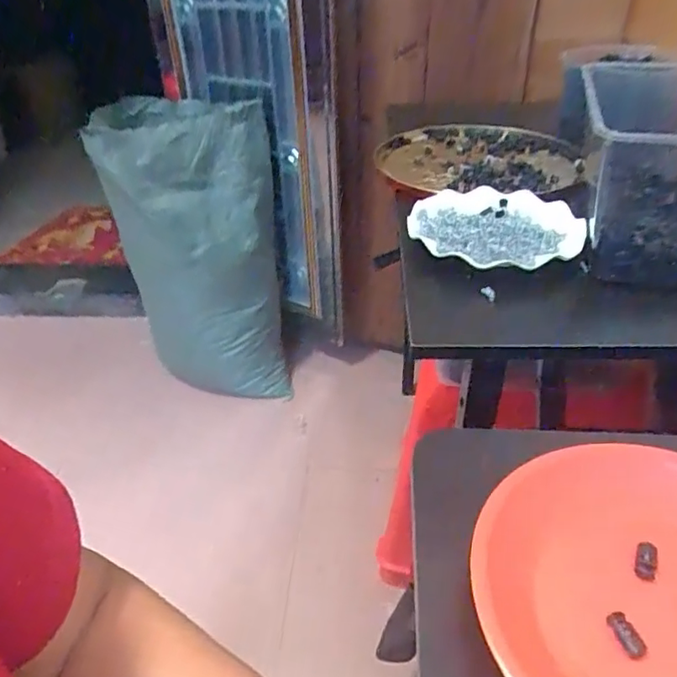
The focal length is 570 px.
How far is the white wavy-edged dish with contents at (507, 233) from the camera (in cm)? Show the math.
Opposite edges: (406, 226), (586, 230)
Actual size: about 19.8 cm
Size in pixels = sqrt((586 - 406)^2 + (230 - 226)^2) = 180 px
Depth = focal length * actual size / size in pixels = 570 * 19.8 / 180 = 62.7 cm
